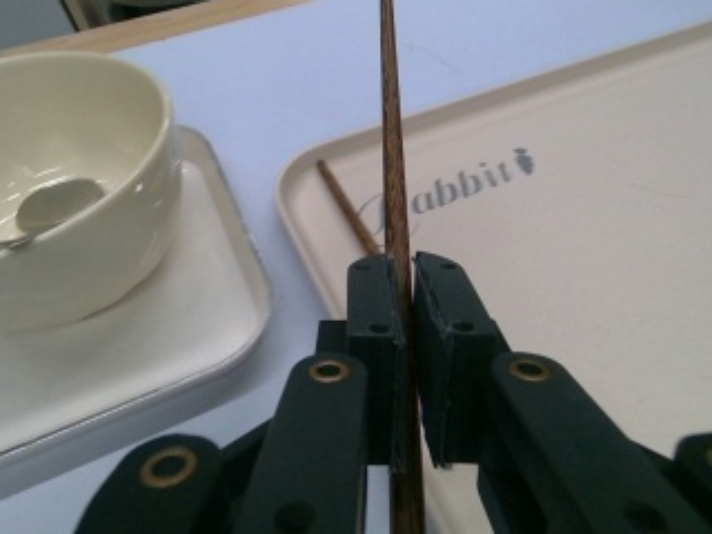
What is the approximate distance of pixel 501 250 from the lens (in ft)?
0.694

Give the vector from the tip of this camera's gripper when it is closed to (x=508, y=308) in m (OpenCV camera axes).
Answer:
(0.052, 0.009, 0.080)

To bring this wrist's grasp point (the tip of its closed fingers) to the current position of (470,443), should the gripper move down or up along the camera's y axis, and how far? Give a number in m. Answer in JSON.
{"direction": "down", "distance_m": 0.021}

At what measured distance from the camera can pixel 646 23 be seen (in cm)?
32.9

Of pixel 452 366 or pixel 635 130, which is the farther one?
pixel 635 130

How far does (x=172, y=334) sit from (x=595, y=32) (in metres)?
0.326

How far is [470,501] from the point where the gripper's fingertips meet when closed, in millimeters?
80

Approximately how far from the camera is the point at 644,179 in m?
0.235

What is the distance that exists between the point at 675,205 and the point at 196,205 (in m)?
0.227

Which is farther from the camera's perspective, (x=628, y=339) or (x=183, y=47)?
(x=183, y=47)

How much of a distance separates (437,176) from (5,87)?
7.70 inches

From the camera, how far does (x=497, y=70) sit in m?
0.301

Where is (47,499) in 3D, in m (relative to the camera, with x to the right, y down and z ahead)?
(-0.102, 0.077, 0.158)

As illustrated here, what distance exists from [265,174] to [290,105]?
61 mm

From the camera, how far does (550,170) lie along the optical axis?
24.1 cm

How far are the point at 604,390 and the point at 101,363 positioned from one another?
187mm

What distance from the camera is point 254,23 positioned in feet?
1.155

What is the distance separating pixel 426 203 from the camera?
23.0 centimetres

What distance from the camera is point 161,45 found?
338 millimetres

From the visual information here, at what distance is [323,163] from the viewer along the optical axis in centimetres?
24.4

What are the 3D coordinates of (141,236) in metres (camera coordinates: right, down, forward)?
(-0.076, -0.011, 0.169)

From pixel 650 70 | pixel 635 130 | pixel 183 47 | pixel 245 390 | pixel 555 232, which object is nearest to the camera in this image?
pixel 245 390

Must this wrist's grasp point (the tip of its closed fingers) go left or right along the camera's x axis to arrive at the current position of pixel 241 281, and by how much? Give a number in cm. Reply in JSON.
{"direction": "left", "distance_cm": 5.8}

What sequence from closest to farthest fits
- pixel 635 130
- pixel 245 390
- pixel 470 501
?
pixel 470 501
pixel 245 390
pixel 635 130

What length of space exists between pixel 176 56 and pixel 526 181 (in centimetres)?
24.8

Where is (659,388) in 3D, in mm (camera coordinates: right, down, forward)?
(108, 43, 171)

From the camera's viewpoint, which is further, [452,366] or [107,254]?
[107,254]
